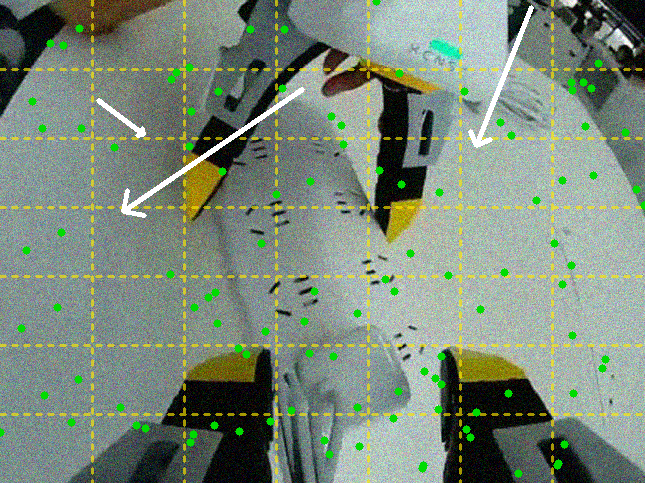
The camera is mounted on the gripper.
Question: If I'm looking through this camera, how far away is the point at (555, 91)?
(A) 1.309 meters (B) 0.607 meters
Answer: B

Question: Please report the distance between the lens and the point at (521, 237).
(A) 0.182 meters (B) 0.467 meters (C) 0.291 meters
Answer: C

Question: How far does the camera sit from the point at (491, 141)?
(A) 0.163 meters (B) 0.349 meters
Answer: B

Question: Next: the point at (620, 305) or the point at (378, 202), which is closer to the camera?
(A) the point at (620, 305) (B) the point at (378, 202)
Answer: B

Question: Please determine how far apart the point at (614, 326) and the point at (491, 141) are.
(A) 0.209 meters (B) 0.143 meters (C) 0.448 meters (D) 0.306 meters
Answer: D

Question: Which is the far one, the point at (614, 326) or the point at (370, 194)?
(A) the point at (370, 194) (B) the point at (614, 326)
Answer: B

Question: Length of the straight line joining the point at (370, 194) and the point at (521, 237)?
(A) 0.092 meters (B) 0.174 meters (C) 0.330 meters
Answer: B

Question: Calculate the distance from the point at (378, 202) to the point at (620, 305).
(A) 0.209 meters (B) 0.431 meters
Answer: B

